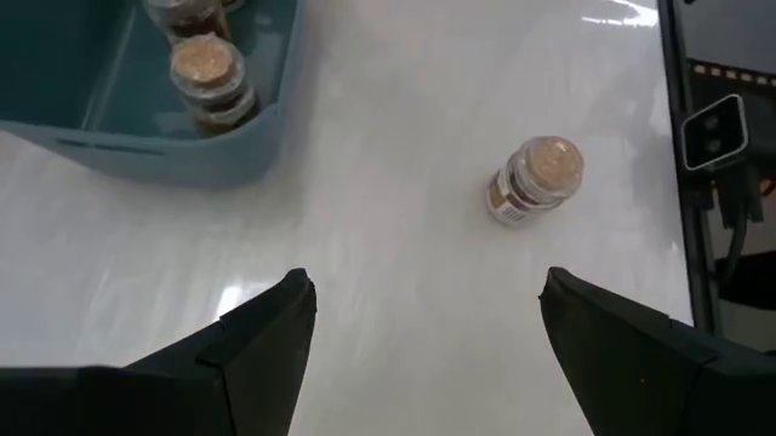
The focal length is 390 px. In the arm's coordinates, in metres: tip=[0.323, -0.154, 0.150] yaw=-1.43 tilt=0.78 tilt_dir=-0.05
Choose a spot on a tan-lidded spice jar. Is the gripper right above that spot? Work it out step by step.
Tan-lidded spice jar: pixel (187, 18)
Where the gripper would land: (372, 342)
Offset right in the picture ~ -0.116 m
Offset up in the picture ~ 0.171 m
Picture right, in the arm's axes = (cos(yaw), sin(yaw)) = (cos(-1.43), sin(-1.43)) = (0.140, -0.990)
Picture up, in the arm's axes = (-sin(yaw), cos(yaw)) = (0.990, 0.140)
Move = offset right * picture right + offset up * picture up = -0.116 * (0.140, -0.990) + 0.171 * (0.990, 0.140) = (0.153, 0.139) m
New position = tip + move = (0.323, -0.154) + (0.153, 0.139) = (0.476, -0.015) m
Length of the move = sqrt(0.153**2 + 0.139**2) = 0.207 m
Lined up (within 0.02 m)? 0.207 >= 0.02, so no
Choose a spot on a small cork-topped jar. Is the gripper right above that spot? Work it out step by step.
Small cork-topped jar: pixel (537, 181)
Where the gripper would land: (372, 342)
Offset right in the picture ~ 0.080 m
Offset up in the picture ~ 0.078 m
Picture right, in the arm's axes = (cos(yaw), sin(yaw)) = (cos(-1.43), sin(-1.43)) = (0.140, -0.990)
Picture up, in the arm's axes = (-sin(yaw), cos(yaw)) = (0.990, 0.140)
Move = offset right * picture right + offset up * picture up = 0.080 * (0.140, -0.990) + 0.078 * (0.990, 0.140) = (0.088, -0.068) m
New position = tip + move = (0.323, -0.154) + (0.088, -0.068) = (0.411, -0.222) m
Length of the move = sqrt(0.088**2 + (-0.068)**2) = 0.111 m
Lined up (within 0.02 m)? 0.111 >= 0.02, so no
